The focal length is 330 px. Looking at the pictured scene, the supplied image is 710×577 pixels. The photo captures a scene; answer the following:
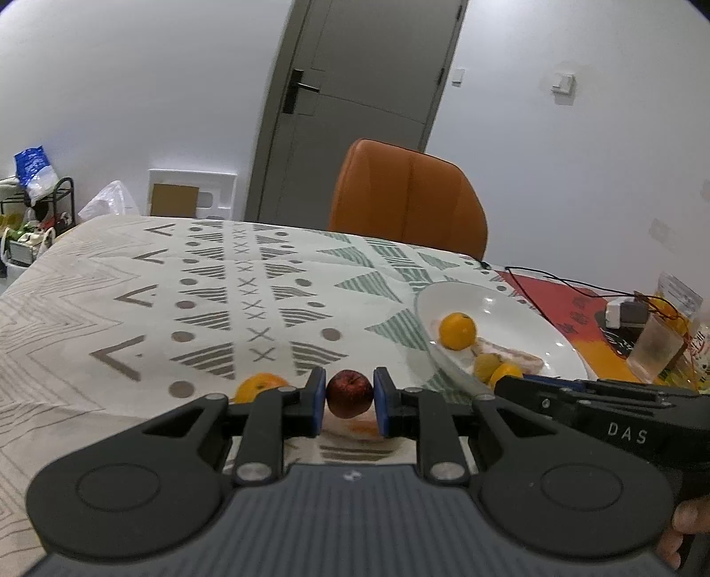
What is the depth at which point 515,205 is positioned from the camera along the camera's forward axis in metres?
1.111

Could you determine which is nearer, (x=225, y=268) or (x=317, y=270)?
(x=225, y=268)

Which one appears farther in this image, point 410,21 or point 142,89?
point 410,21

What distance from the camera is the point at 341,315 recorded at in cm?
31.9

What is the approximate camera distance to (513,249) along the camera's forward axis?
3.694ft

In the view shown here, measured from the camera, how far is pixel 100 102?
103.7 cm

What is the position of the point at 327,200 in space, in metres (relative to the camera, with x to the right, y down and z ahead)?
(-0.131, -0.510, 1.708)

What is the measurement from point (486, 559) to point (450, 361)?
218 millimetres

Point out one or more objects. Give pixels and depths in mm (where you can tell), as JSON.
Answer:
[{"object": "white plate", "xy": [524, 311], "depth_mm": 375}, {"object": "plastic cup", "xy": [657, 346]}, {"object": "small dark red apple", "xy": [349, 393], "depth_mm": 131}, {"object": "rack", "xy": [31, 200]}, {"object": "orange chair", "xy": [408, 200], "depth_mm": 834}]

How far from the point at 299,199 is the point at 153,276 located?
144.7 cm

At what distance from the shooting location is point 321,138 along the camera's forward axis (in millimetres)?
1522

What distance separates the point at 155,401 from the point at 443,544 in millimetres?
206

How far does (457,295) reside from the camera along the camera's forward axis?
1.212ft

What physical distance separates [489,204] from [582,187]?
0.456m

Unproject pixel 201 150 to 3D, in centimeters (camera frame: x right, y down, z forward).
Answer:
(-73.2, -71.2, 137.4)

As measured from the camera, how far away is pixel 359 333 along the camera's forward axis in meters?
0.302

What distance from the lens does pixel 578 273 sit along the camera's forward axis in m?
0.853

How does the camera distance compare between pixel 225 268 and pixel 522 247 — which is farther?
pixel 522 247
